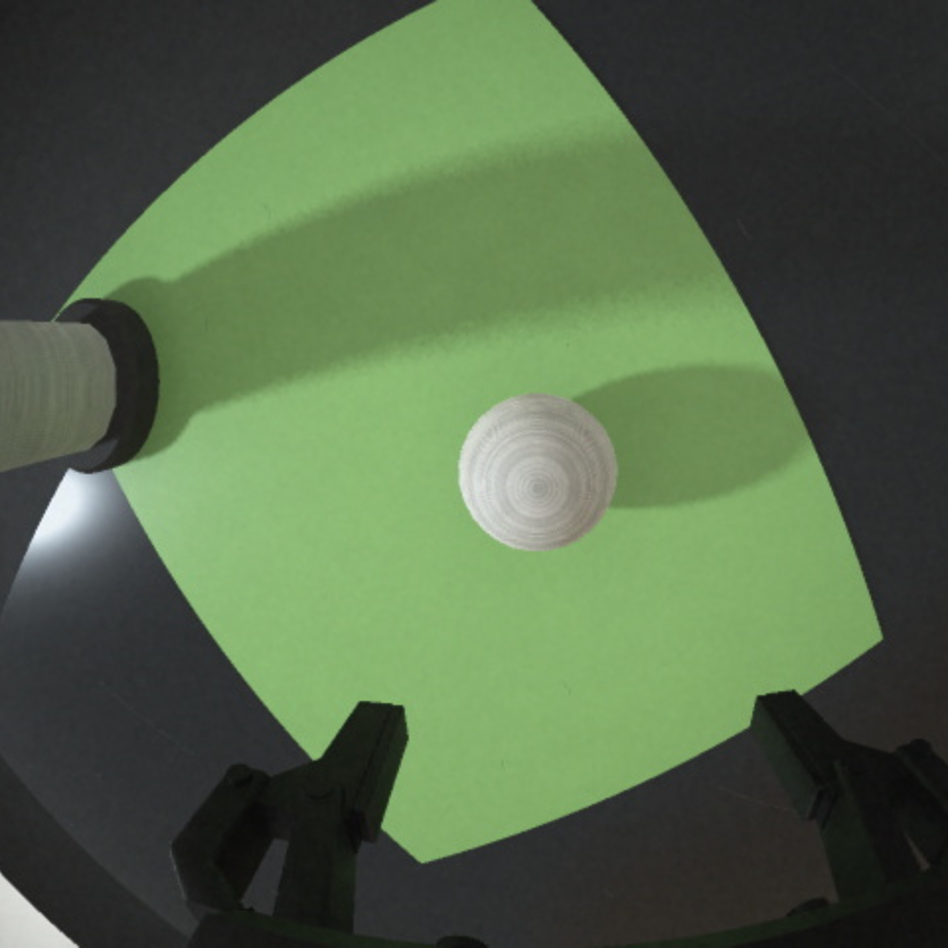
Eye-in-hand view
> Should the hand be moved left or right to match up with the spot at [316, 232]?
left
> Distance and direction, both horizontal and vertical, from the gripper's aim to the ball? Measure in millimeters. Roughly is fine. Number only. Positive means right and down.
[-9, -39]
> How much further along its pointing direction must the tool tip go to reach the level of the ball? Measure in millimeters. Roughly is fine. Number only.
71
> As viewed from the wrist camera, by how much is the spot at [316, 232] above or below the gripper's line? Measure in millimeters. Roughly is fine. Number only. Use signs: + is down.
-135
